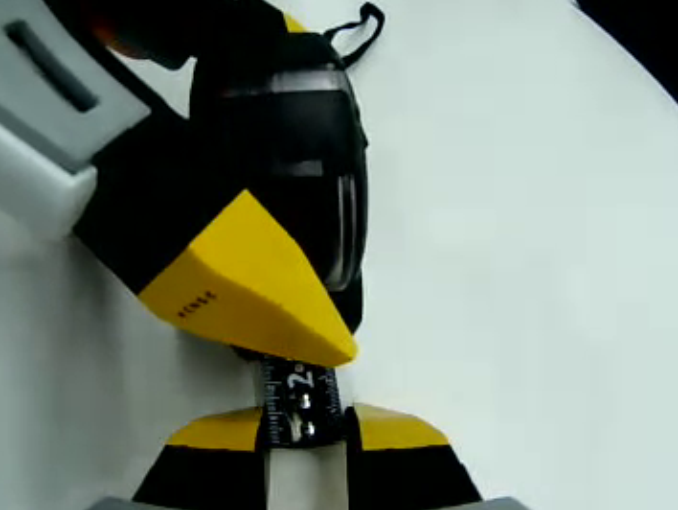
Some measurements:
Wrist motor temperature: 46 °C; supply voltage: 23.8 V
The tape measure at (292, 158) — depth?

8.5 cm

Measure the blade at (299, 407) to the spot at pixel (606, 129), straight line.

24.3 cm

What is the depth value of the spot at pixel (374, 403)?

13.2 cm

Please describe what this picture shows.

The picture shows a black tape measure over a white surface, with yellow-tipped robotic grippers at its body and at the end of its tape.

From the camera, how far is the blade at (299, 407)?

11.6 cm

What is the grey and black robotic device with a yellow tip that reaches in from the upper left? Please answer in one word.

Gripper

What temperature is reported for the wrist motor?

The reported wrist motor temperature is 46 °C.

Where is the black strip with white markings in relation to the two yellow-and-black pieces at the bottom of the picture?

The black strip is between the two yellow-and-black pieces.

